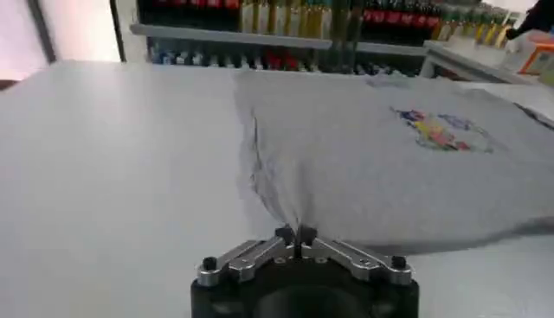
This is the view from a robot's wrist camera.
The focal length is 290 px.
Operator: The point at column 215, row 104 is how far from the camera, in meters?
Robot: Estimated at 0.452 m.
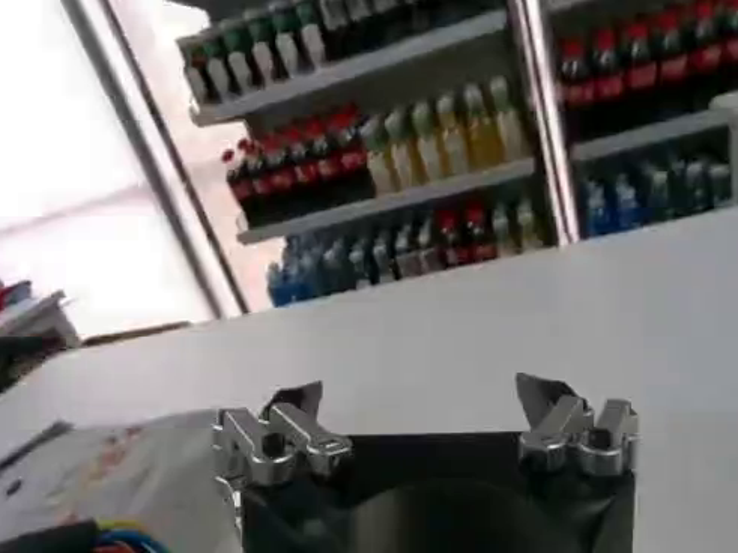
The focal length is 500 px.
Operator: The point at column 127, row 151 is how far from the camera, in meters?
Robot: Estimated at 2.272 m.
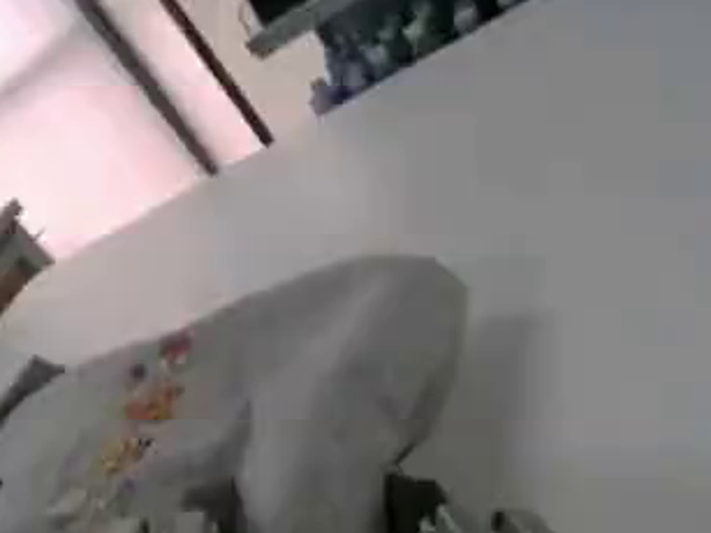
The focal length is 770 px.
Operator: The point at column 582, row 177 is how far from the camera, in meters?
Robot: Estimated at 0.306 m.
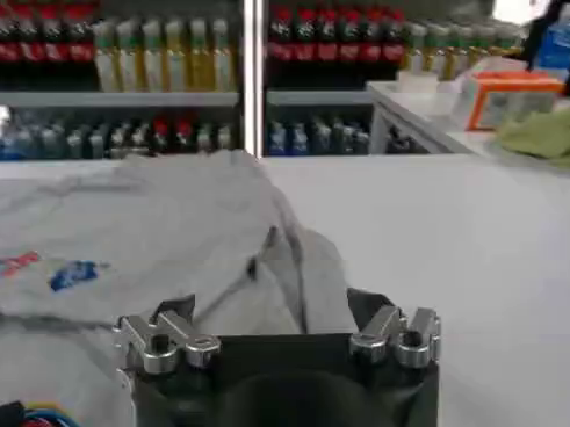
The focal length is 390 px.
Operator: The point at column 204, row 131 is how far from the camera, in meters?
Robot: Estimated at 1.341 m.
